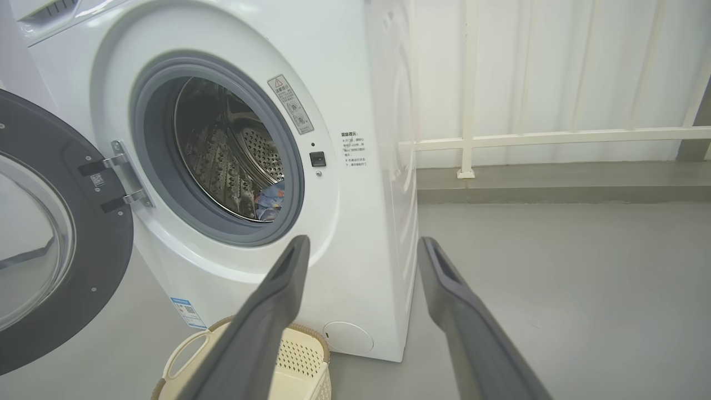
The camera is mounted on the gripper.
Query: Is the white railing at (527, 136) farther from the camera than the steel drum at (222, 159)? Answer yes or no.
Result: yes
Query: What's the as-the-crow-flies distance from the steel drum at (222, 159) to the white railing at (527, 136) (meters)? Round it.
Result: 1.16m
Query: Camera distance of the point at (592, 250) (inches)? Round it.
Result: 32in
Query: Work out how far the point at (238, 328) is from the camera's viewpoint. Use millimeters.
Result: 67mm
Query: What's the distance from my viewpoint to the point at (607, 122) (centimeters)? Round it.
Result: 105cm
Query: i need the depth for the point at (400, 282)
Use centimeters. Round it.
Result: 51cm
